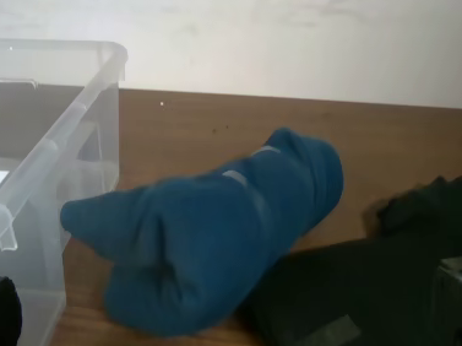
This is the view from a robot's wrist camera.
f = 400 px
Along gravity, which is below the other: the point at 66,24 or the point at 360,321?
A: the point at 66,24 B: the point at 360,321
B
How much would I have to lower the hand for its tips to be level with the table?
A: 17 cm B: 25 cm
A
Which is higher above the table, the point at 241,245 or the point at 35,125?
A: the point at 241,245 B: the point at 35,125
A
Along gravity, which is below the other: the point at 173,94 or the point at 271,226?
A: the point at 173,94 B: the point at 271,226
A
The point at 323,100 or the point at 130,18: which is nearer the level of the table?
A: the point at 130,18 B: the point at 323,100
B
